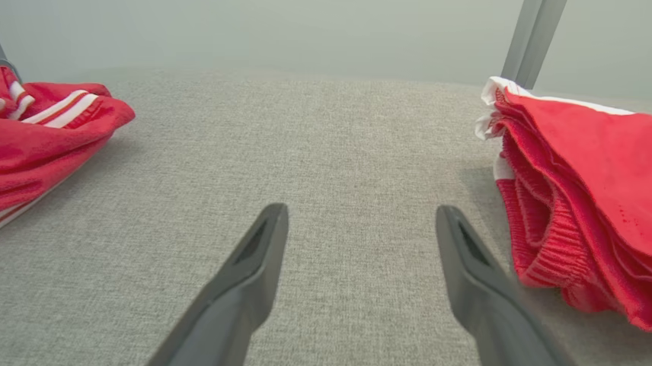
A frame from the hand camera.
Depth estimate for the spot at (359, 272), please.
18.9 centimetres
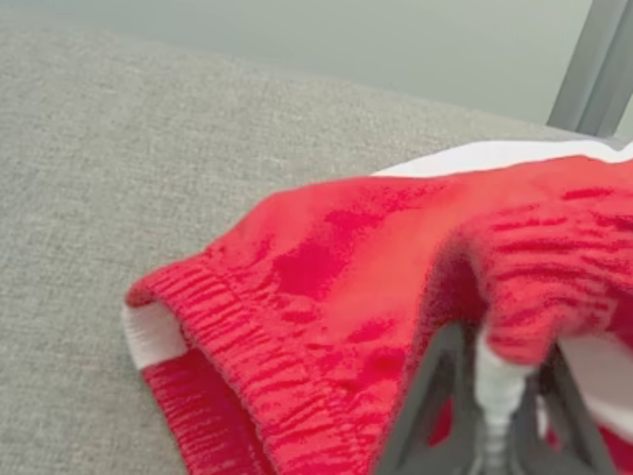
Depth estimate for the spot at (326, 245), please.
22.1 centimetres
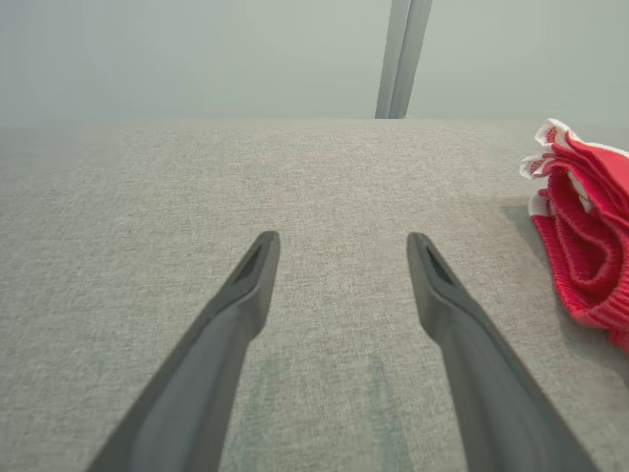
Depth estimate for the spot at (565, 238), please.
17.9 centimetres
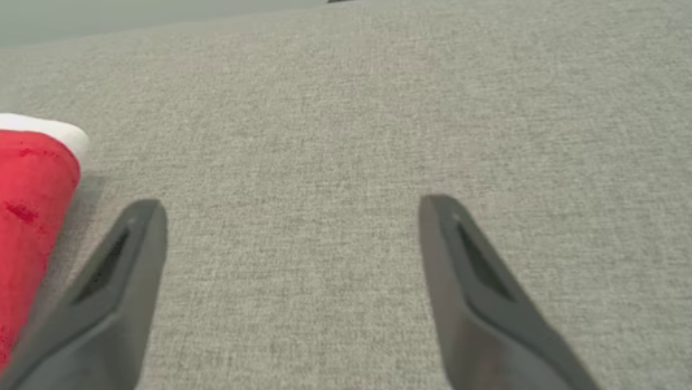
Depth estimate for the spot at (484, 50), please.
29.3 centimetres
